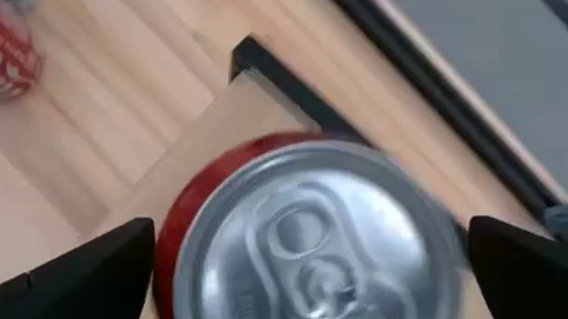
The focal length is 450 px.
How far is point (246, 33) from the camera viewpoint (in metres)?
0.369

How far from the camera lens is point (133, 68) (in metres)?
0.348

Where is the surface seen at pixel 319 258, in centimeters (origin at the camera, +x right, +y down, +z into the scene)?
(0.8, 2.2, 10.0)

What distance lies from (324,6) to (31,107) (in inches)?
9.76

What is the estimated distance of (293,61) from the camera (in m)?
0.373

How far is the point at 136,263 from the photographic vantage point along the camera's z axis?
0.094 metres

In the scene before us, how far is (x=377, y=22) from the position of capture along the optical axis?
0.379 metres

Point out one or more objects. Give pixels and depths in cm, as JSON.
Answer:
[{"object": "red can", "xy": [311, 271], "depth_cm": 9.9}]

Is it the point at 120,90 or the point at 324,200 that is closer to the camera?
the point at 324,200

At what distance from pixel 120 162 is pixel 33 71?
8.9cm

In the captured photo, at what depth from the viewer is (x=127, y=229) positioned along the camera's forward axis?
0.096 meters

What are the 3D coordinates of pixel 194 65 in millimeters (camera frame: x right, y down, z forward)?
(-72, -75, 357)

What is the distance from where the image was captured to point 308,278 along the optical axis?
0.099 m

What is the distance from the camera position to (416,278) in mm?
102

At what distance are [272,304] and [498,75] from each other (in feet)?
4.311

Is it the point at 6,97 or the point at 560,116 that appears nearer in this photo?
the point at 6,97

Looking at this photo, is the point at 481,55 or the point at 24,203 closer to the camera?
the point at 24,203
